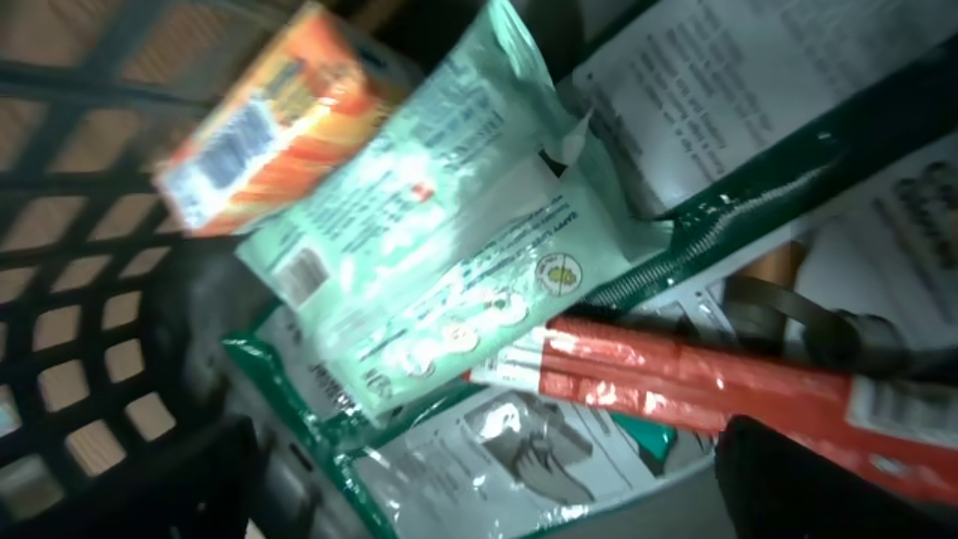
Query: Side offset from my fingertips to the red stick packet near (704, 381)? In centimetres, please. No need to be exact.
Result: It comes to 7 centimetres right.
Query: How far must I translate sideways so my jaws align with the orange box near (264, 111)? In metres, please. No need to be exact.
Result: 0.06 metres left to line up with the orange box near (264, 111).
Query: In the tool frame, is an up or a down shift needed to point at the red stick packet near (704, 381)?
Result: In the gripper's frame, pointing straight at the red stick packet near (704, 381) requires the gripper to move down.
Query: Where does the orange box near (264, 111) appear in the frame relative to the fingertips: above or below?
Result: The orange box near (264, 111) appears above the fingertips in the frame.
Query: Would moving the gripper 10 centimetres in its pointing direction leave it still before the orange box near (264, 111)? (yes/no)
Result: No.
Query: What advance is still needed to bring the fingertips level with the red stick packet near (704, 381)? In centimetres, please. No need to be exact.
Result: I'd say 4 centimetres.
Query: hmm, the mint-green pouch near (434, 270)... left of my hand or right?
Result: Left, as far as I can tell.
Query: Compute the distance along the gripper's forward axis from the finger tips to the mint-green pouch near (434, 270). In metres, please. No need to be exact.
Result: 0.06 metres forward.
